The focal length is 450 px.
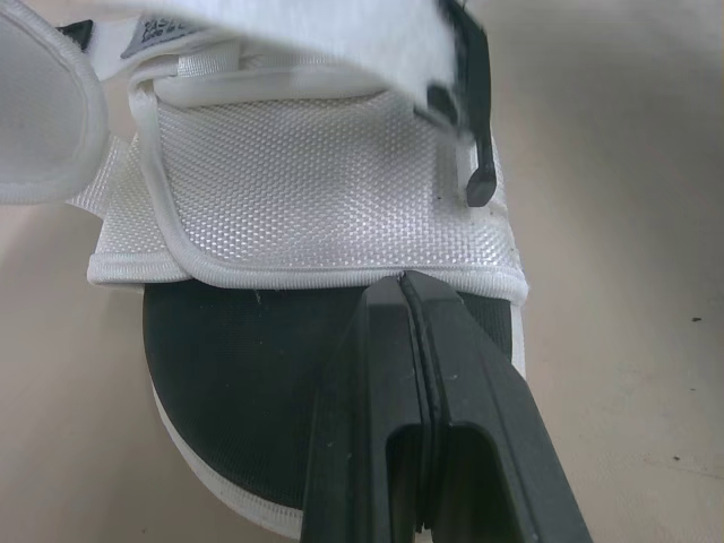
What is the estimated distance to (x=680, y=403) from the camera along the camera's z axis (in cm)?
11.3

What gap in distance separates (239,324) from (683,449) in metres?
0.11

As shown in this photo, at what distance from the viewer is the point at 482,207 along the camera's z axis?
0.344ft

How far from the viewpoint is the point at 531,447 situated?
56 millimetres

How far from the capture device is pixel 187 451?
99 mm

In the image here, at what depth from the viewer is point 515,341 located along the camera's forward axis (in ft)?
0.34

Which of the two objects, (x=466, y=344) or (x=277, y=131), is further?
(x=277, y=131)

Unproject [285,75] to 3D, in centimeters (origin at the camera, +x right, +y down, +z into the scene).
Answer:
(-2.1, -5.1, 11.6)

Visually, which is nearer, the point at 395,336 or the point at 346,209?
the point at 395,336

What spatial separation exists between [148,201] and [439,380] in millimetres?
97

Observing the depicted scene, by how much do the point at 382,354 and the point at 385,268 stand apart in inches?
1.49

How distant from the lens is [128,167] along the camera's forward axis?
12.9 cm

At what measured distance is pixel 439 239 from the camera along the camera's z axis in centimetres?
10.0

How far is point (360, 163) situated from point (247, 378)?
0.188ft

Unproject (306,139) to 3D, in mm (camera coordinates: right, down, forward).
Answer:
(-15, -34, 115)

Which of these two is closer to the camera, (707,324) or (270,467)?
(270,467)

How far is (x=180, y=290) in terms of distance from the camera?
0.11 m

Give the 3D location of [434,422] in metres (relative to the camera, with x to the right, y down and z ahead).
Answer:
(0.009, 0.020, 0.058)

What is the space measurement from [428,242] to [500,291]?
0.02m

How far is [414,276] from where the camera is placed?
0.08 meters

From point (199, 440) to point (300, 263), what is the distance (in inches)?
1.73
